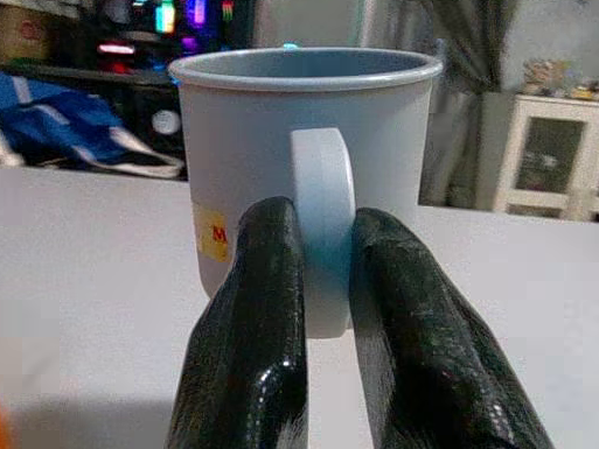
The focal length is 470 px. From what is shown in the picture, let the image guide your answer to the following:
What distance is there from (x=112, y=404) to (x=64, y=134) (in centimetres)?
66.5

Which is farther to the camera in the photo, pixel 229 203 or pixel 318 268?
pixel 229 203

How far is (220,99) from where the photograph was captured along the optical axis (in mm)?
127

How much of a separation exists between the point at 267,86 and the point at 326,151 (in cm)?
2.5

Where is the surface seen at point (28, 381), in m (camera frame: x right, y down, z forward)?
(-0.137, 0.080, 0.238)

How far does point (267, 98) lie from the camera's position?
0.387 ft

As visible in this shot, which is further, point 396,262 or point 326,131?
point 326,131

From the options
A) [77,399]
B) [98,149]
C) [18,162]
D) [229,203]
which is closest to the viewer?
[229,203]

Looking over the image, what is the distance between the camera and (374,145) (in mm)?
129

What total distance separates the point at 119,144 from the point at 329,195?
0.791 metres

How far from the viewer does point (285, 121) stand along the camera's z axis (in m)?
0.119

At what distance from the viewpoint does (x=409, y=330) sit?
0.063 m

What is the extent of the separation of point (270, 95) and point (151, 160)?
2.326 feet

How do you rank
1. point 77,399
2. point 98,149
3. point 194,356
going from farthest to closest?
point 98,149, point 77,399, point 194,356

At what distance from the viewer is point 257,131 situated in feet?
0.403

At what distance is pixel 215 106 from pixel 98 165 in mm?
698

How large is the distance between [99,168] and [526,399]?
778 millimetres

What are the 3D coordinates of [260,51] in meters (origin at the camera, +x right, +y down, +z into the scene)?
(-0.015, -0.068, 0.182)

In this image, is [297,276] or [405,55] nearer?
[297,276]

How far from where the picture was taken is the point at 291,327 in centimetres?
6.3

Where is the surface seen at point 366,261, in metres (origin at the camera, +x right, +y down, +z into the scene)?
(0.011, 0.006, 0.079)

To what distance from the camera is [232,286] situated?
70 mm

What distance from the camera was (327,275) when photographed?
3.71 inches
